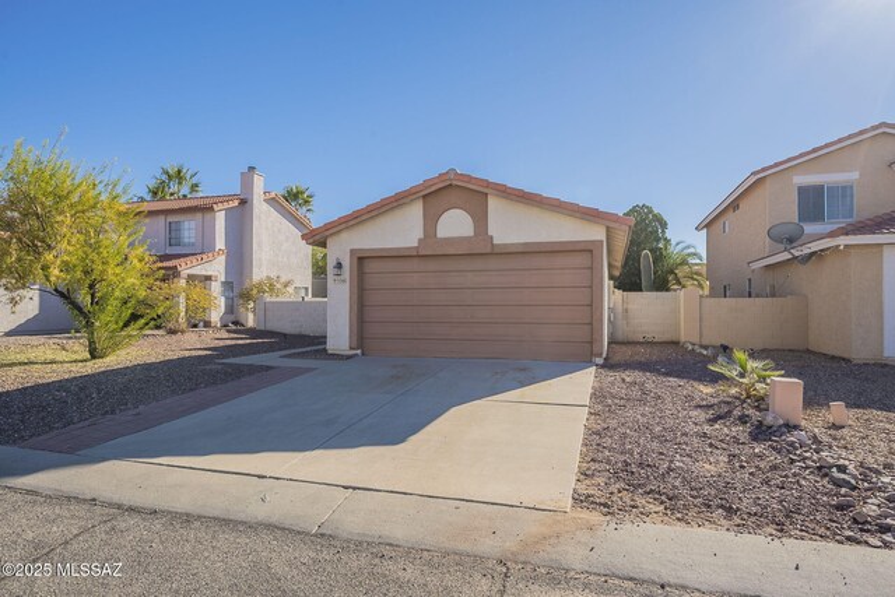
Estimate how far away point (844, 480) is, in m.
4.170
